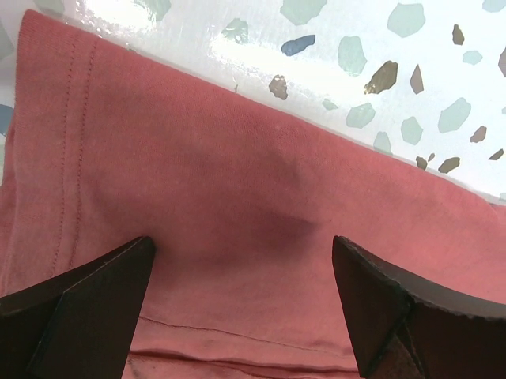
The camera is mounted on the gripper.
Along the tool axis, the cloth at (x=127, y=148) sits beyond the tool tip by 21 mm.
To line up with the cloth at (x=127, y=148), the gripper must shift left.
